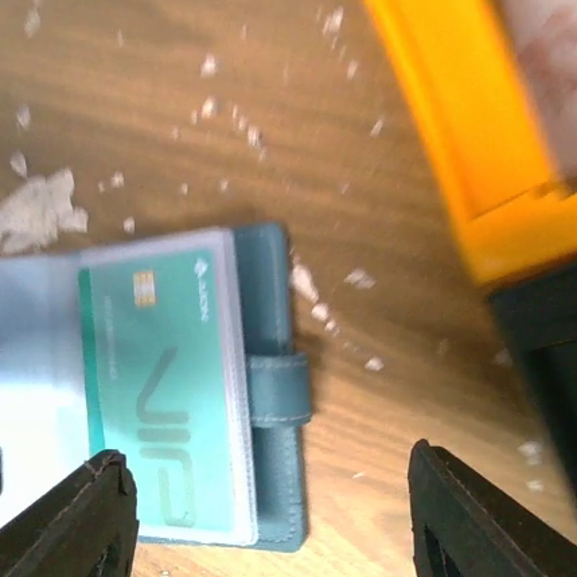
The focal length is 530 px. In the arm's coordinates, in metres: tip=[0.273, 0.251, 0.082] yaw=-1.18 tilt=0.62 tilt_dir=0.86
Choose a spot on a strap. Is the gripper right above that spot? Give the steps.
Strap: at (277, 379)
Going straight down, the gripper lands at: (344, 422)
Gap right in the image ≈ -0.018 m
Gap up in the image ≈ 0.014 m
Image right, in the arm's axes = (cos(yaw), sin(yaw)) = (cos(-1.18), sin(-1.18)) = (0.381, -0.925)
Image up, in the arm's axes = (-sin(yaw), cos(yaw)) = (0.925, 0.381)
Move = gap right × image right + gap up × image up = -0.018 × (0.381, -0.925) + 0.014 × (0.925, 0.381) = (0.006, 0.022) m
Goal = tip + move = (0.273, 0.251) + (0.006, 0.022) = (0.279, 0.273) m
Length of the move = √(0.006² + 0.022²) = 0.023 m
Lined up (within 0.02 m)? 0.023 ≥ 0.02, so no
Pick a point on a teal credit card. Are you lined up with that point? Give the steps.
Teal credit card: at (167, 404)
Going straight down, the gripper lands at: (344, 422)
Gap right in the image ≈ -0.052 m
Gap up in the image ≈ 0.006 m
Image right, in the arm's axes = (cos(yaw), sin(yaw)) = (cos(-1.18), sin(-1.18)) = (0.381, -0.925)
Image up, in the arm's axes = (-sin(yaw), cos(yaw)) = (0.925, 0.381)
Move = gap right × image right + gap up × image up = -0.052 × (0.381, -0.925) + 0.006 × (0.925, 0.381) = (-0.014, 0.050) m
Goal = tip + move = (0.273, 0.251) + (-0.014, 0.050) = (0.259, 0.301) m
Length of the move = √((-0.014)² + 0.050²) = 0.052 m
Lined up (within 0.02 m)? 0.052 ≥ 0.02, so no
